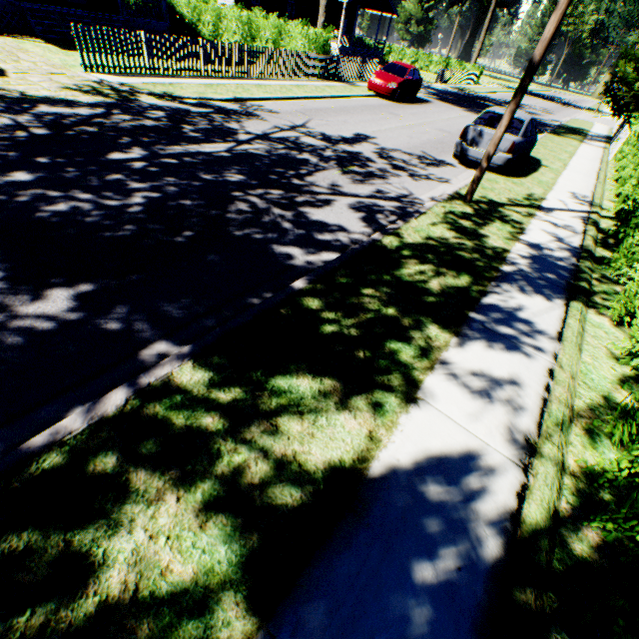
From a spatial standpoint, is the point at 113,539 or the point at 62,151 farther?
the point at 62,151

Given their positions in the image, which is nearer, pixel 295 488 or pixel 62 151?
pixel 295 488

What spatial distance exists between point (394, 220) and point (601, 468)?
5.17 meters

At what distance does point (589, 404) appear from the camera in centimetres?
381

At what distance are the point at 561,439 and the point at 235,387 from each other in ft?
11.0

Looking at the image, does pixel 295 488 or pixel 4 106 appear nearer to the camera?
pixel 295 488

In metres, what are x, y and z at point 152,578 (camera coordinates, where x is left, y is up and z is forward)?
(1.03, -1.60, 1.97)

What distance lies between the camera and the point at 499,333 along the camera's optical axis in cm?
434

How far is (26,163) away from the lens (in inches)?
225

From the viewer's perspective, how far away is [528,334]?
4.44 metres

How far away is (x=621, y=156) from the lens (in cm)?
1581

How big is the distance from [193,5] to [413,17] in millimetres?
83575

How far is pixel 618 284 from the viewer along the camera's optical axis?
6.31 m

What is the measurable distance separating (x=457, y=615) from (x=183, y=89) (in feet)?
49.2

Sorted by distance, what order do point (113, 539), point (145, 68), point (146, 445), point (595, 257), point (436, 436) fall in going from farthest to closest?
point (145, 68)
point (595, 257)
point (436, 436)
point (146, 445)
point (113, 539)

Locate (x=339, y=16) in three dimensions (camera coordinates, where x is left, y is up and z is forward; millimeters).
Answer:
(-2468, 36544, 38531)

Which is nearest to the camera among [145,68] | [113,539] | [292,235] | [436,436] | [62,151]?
[113,539]

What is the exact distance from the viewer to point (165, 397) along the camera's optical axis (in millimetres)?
2842

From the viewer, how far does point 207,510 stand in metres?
2.28

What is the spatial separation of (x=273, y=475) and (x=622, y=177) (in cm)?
1495

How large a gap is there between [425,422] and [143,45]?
52.3 feet

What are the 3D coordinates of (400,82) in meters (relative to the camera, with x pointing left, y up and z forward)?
(-4.61, 13.43, 18.09)

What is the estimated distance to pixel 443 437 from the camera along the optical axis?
3.04 meters
